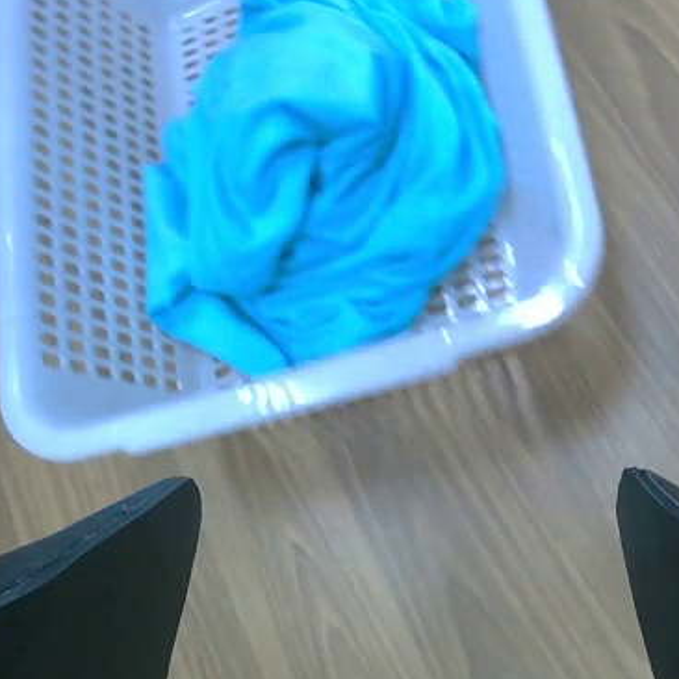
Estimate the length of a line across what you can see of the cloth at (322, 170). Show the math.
Actual span ≈ 15.5 cm
Edges: (192, 111), (476, 240)
Span in the image = √((476 − 192)² + (240 − 111)²) = 312 px
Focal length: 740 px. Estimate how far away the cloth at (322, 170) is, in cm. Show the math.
Distance = focal length × actual span / span in the image = 740 × 15.5 / 312 = 36.8 cm
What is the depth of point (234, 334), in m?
0.39
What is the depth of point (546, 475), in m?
0.35
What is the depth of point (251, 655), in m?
0.37
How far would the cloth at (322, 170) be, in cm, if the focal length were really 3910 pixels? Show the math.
Distance = focal length × actual span / span in the image = 3910 × 15.5 / 312 = 194.2 cm
